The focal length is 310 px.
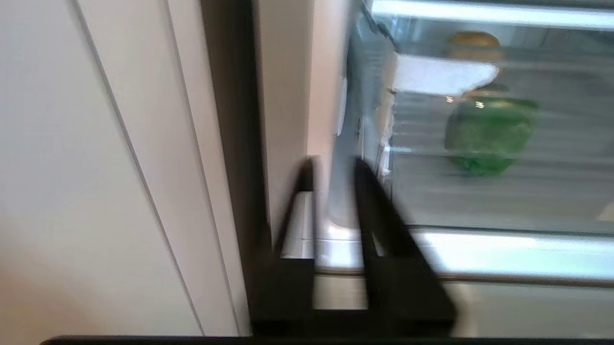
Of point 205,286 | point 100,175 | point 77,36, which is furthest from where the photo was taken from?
point 205,286

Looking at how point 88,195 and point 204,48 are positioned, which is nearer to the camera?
point 204,48

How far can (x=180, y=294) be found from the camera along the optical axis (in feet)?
1.132

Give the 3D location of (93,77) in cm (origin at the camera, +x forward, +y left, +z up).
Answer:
(18.2, 12.7, 5.7)

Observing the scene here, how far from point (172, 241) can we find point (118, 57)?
0.556 feet

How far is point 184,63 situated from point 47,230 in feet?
0.721

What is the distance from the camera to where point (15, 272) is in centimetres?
31.9

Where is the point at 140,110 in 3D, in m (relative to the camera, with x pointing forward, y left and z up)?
(0.197, 0.108, 0.040)

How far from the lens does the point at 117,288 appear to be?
33.8 centimetres

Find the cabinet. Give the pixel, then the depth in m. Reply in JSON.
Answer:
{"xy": [95, 167], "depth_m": 0.227}

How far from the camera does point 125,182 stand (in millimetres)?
237

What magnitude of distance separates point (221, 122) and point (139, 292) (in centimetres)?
24.6

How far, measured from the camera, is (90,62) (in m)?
0.176

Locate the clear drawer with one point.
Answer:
[480, 191]

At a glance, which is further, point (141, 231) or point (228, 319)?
point (228, 319)

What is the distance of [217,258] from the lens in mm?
302

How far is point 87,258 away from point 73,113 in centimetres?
17.4

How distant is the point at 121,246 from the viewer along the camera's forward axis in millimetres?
289

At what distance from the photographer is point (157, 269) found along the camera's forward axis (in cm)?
31.4
